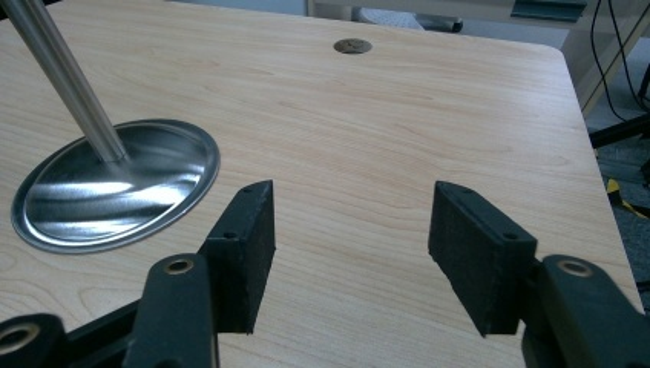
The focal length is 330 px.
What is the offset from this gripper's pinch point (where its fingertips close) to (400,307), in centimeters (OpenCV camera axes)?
(3.3, 6.1, 6.9)

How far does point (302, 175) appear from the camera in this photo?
0.842 ft

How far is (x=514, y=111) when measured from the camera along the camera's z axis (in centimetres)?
31.6

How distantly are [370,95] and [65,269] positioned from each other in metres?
0.285

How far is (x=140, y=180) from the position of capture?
24.3 cm

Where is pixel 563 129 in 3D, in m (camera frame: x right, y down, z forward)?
(0.213, -0.048, 0.294)

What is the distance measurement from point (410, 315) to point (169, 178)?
192 mm

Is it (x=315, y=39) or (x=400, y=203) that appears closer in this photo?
(x=400, y=203)

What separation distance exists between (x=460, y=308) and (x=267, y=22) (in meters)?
0.472

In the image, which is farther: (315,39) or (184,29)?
(184,29)

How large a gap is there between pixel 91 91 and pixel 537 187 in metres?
0.317

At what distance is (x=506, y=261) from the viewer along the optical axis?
6.9cm

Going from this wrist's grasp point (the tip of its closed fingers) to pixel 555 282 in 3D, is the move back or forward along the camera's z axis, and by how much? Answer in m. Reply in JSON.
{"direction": "back", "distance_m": 0.052}

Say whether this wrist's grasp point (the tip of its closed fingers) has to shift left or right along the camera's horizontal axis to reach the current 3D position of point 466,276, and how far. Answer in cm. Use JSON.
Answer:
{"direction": "right", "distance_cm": 2.6}

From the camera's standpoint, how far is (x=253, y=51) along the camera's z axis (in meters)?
0.421

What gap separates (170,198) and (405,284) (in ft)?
0.550

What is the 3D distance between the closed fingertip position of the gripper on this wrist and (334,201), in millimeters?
125

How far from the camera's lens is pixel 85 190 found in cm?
23.7

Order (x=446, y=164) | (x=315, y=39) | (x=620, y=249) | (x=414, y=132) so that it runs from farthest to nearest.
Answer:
(x=315, y=39) > (x=414, y=132) > (x=446, y=164) > (x=620, y=249)

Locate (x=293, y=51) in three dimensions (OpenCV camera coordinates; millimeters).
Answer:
(-39, -167, 419)

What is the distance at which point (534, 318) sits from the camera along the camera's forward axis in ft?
0.220

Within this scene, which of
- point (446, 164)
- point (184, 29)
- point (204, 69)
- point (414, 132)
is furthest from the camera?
point (184, 29)

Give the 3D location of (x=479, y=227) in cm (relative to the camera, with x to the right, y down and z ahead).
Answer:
(3.5, 1.0, 7.5)

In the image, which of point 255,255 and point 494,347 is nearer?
point 255,255

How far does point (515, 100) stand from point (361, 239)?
0.236 m

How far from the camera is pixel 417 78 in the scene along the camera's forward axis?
0.364 meters

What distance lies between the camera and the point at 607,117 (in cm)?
128.1
